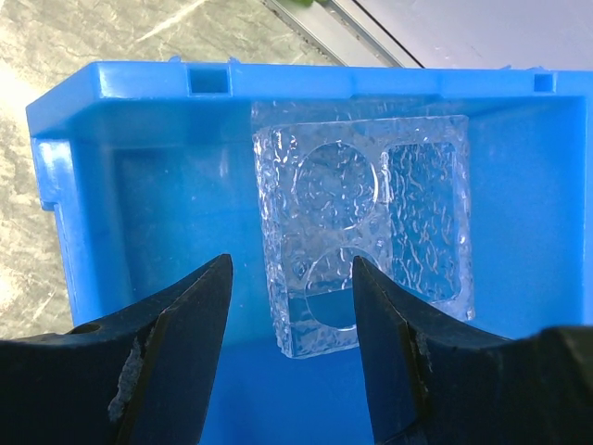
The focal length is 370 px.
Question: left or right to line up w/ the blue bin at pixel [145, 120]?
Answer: left

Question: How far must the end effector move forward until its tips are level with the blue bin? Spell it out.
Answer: three centimetres

